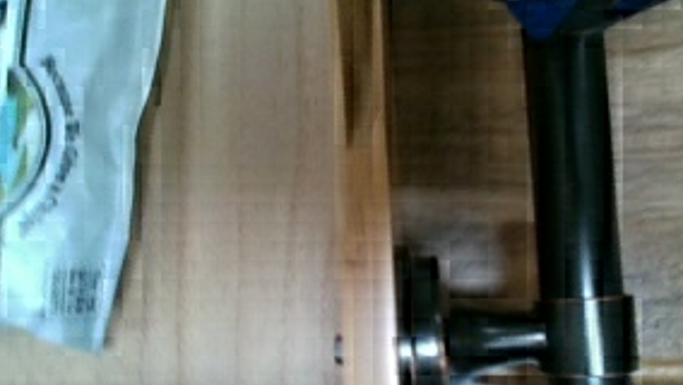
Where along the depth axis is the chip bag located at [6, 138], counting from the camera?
27.7 centimetres.
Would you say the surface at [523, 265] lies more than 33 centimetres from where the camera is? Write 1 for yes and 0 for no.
0
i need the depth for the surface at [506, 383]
25.4 centimetres.
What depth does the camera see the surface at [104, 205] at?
27.4 centimetres.
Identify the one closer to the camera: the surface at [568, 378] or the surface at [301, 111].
The surface at [568, 378].
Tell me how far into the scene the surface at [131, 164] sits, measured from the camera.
27.4 centimetres.
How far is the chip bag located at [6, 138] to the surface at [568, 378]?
20.9 centimetres.
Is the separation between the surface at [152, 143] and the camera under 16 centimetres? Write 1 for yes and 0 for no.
0
